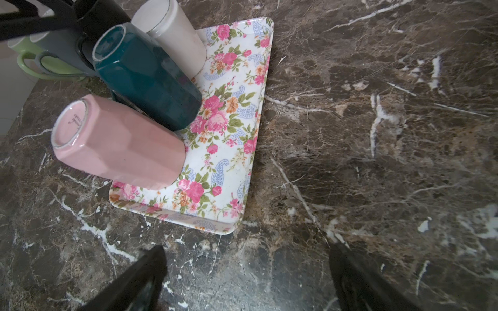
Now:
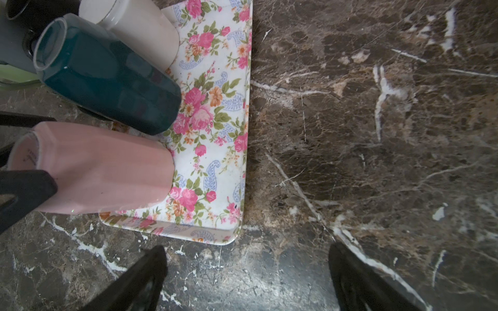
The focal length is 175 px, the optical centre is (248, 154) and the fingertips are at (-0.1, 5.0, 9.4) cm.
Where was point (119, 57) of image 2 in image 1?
[159, 59]
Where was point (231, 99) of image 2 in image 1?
[245, 108]
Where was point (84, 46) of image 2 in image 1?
[135, 48]
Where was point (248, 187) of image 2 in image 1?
[251, 186]
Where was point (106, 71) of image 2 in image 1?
[147, 69]
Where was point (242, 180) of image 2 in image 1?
[247, 178]
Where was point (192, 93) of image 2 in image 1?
[212, 100]
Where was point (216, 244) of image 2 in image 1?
[216, 233]
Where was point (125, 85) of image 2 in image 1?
[158, 82]
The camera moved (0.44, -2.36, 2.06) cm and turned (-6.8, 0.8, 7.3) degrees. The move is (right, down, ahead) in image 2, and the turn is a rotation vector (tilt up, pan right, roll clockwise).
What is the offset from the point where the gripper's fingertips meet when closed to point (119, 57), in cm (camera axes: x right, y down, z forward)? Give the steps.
Match in image 1: (159, 59)
Lens distortion: small, but non-square pixels can throw off triangulation
Estimated depth ~ 16.6 cm
Right of the camera ~ -12.3 cm
Down from the camera ~ -8.7 cm
Offset = (right, down, depth) - fingertips = (-12.3, -8.7, 16.6) - (-0.1, 5.0, 9.4) = (-12.2, -13.7, 7.2) cm
Would closing now pinch that exact spot? no
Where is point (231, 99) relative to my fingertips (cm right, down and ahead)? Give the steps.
Match in image 1: (245, 108)
Lens distortion: small
With the camera's turn undone = (245, 108) rotated by (6.8, -0.8, -7.3) degrees = (235, 86)
Shift in y = 86 - 99 = -13 px
Pixels from centre = 86 - 154 = -68 px
Depth = (focal length * move down - pixels from centre * move ahead) / shift = (175 * (-2.36) - (-68) * 2.06) / (-13) = (-413 - (-140.08)) / (-13) = -272.92 / (-13) = 21.0 cm
Right of the camera ~ -2.1 cm
Down from the camera ~ -6.2 cm
Offset = (right, down, depth) - fingertips = (-2.1, -6.2, 21.0) - (-0.1, 5.0, 9.4) = (-2.0, -11.2, 11.6) cm
Would closing now pinch that exact spot? no
